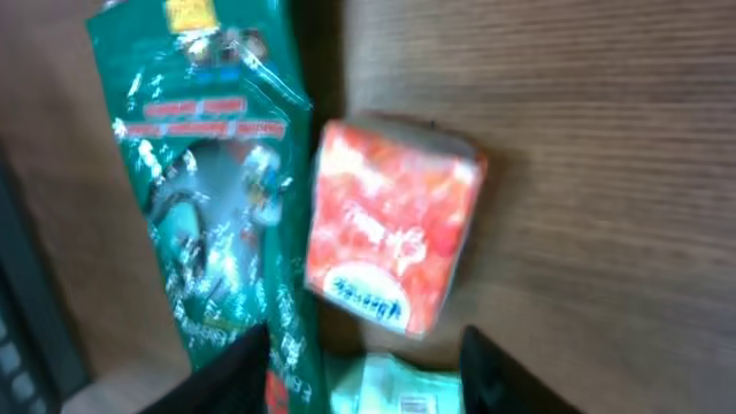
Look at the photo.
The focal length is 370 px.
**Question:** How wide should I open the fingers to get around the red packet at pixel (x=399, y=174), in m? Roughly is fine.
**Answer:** 0.05 m

